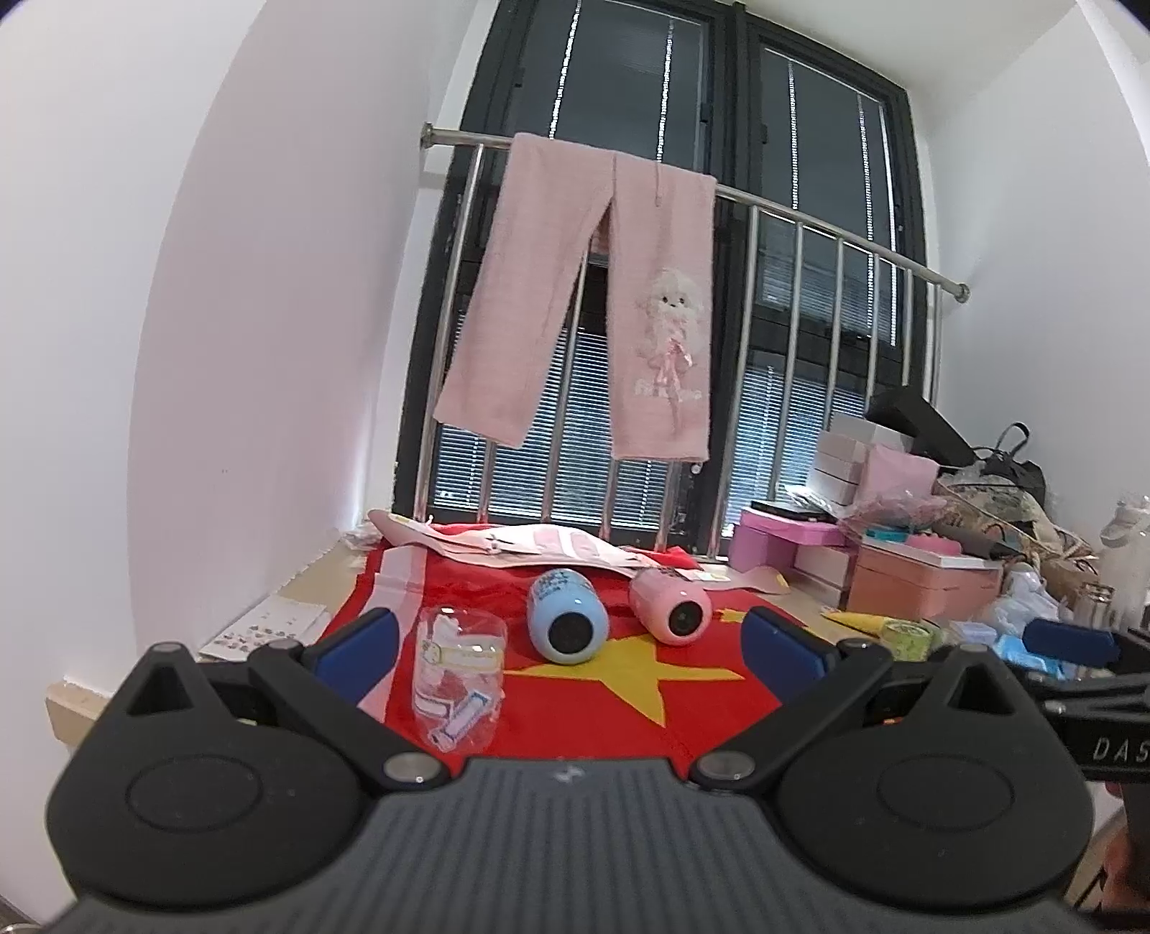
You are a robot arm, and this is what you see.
A person faces the camera. To push the blue cup at (566,623) toward the tape roll, which way should they slide it, their right or left? left
If I put my fingers on the left side of the pink cup at (670,604), from the camera's view, are they between the pink cup at (670,604) and the tape roll? no
